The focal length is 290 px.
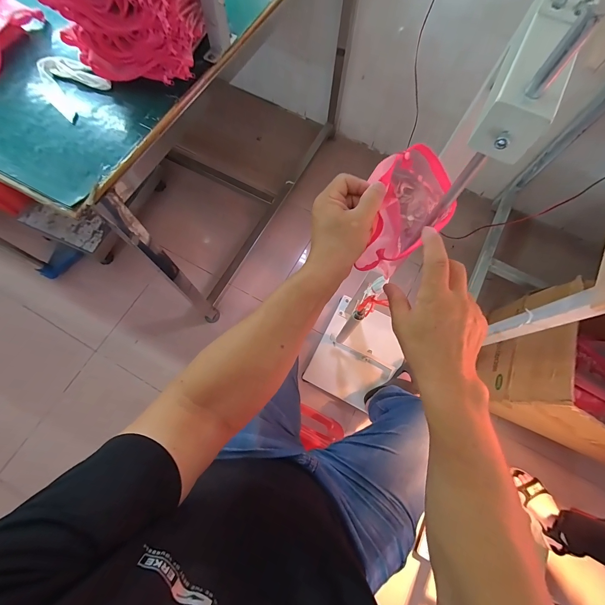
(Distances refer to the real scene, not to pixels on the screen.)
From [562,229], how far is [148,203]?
1.97 metres

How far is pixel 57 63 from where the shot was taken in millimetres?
547

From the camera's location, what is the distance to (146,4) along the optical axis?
16.80 inches

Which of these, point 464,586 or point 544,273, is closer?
point 464,586

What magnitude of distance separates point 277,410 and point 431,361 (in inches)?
14.52

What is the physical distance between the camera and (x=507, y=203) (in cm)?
127.8

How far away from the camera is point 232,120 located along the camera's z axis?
4.846ft

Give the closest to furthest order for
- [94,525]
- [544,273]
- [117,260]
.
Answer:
[94,525] → [117,260] → [544,273]

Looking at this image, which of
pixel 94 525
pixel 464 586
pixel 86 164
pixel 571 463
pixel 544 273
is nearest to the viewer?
pixel 94 525

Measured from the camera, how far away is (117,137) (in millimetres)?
506

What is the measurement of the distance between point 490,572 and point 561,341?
2.734ft

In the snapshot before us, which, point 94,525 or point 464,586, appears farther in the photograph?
point 464,586

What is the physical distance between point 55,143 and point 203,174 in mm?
1126

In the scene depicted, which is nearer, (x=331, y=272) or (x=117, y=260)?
(x=331, y=272)

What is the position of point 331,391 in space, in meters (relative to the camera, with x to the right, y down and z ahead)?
(0.111, 0.340, 1.096)

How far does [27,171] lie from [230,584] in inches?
25.57

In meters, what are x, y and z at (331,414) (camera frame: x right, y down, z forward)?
(0.109, 0.423, 1.079)

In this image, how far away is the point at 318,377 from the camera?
43.41 inches

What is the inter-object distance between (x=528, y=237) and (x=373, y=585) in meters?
1.66

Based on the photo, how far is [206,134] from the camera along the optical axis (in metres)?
1.44

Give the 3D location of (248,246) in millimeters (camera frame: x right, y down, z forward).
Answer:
(-230, -236, 1216)

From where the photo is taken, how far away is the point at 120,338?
1183 millimetres

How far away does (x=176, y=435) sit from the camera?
0.884 ft
